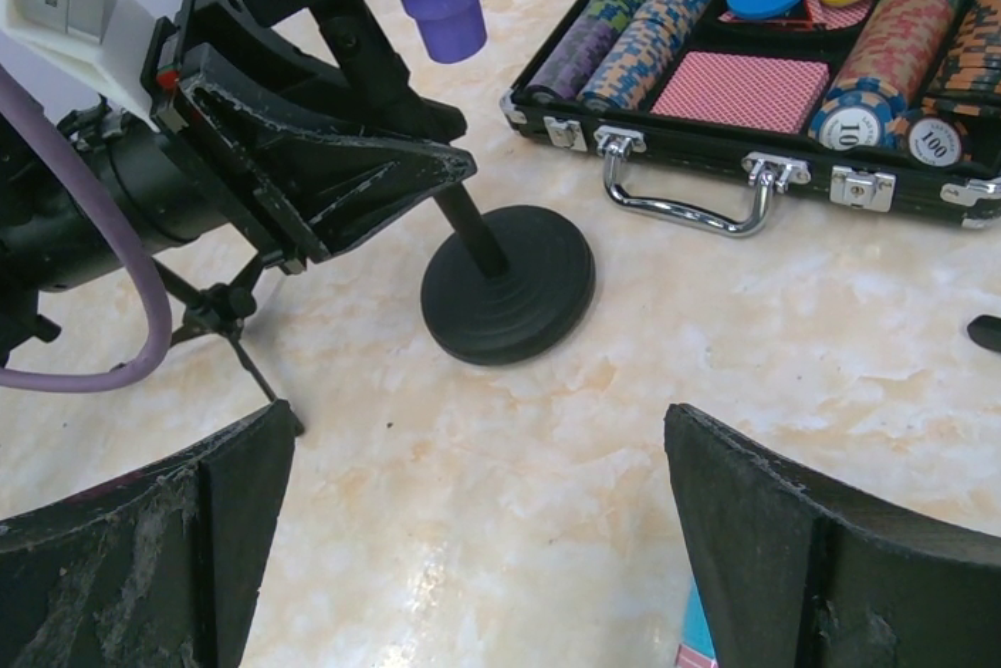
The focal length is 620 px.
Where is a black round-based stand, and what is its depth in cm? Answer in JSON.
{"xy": [500, 319], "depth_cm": 36.0}
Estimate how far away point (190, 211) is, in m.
0.26
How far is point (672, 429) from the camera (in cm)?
14.5
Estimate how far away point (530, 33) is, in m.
0.53
